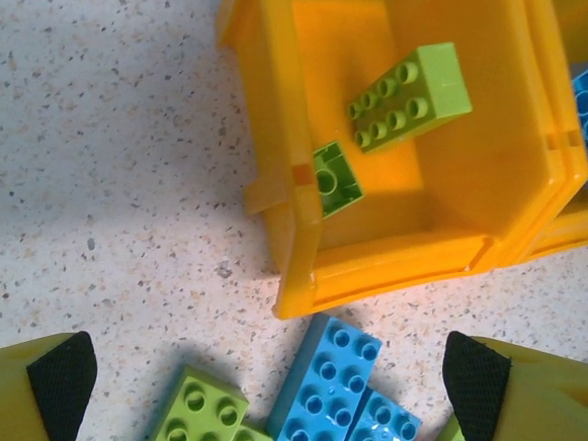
Query: For this image, determine the depth of the lime green brick at [420, 94]. Roughly is fine.
Result: About 7in
Query: Are the gripper and the square lime brick at [339, 188] aligned to within 0.9in? Return a boolean.
Result: False
Query: distance left right from fingers to the yellow bin at [463, 195]? Roughly is fine.
Result: Right 4in
Query: How far is the yellow bin at [463, 195] in front of your fingers, counting only the direction they point? Roughly is fine.
Result: About 5in
Query: the 3d offset from hand to the blue brick at [326, 382] in hand frame
Roughly is fine.
Result: Right 1in / down 3in / forward 2in
Query: Should you shift left or right to be lined up with the lime green brick at [420, 94]?
Result: Right
